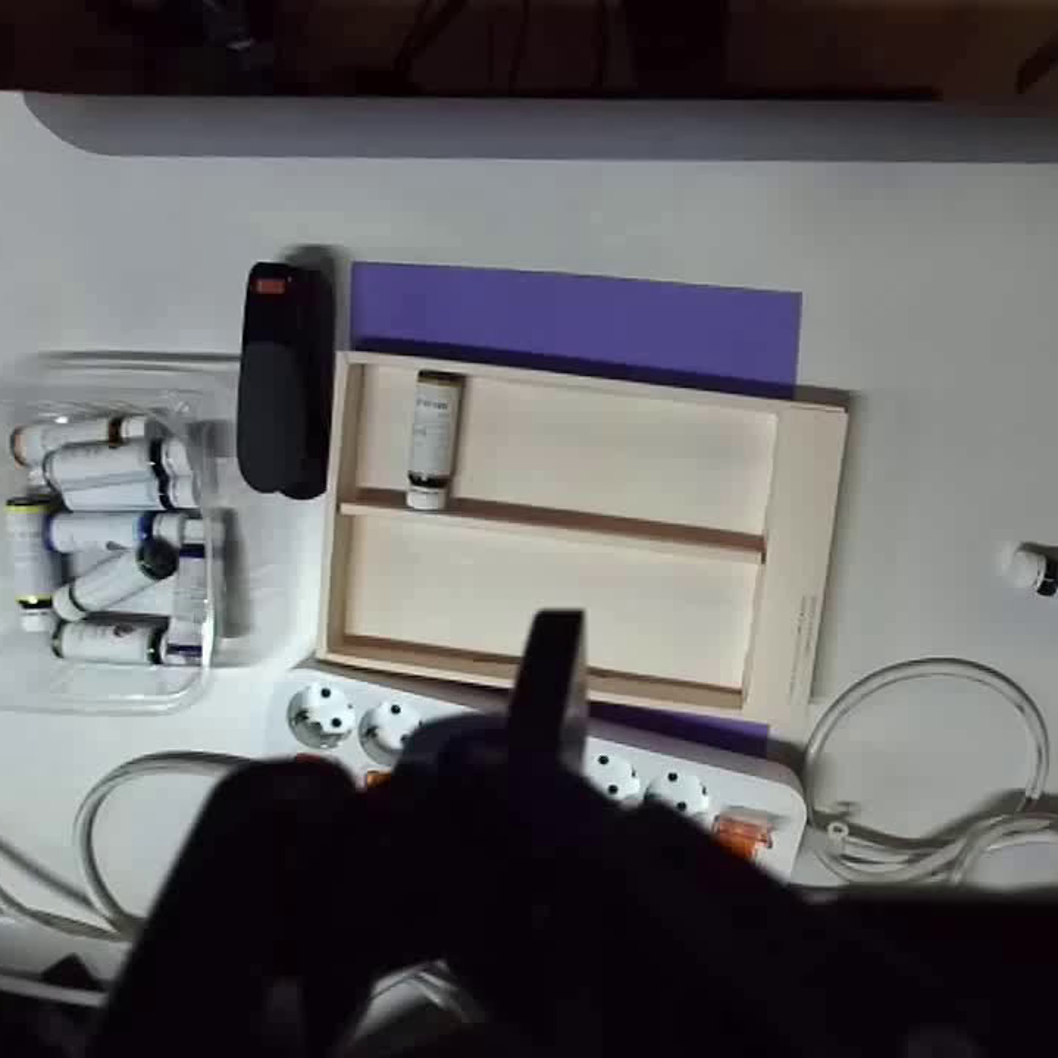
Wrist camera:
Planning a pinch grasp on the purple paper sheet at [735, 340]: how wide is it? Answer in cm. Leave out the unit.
5.5
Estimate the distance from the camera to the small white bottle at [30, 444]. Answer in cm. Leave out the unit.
62.0
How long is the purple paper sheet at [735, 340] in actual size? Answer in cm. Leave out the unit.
25.5
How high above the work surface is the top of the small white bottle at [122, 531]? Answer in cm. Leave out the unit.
1.9
